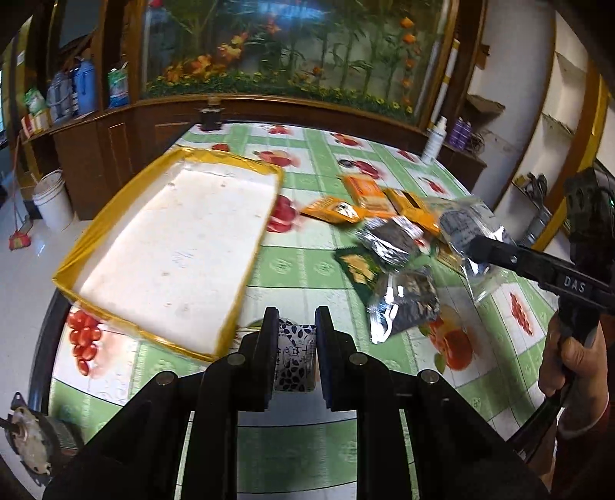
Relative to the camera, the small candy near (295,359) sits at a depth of 104 mm.
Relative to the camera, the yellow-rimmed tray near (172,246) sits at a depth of 247 mm.
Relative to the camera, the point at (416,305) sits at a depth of 215 mm.
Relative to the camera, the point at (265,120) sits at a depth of 1154 mm.
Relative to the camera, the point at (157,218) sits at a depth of 273 mm.
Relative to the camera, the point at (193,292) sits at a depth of 214 mm.
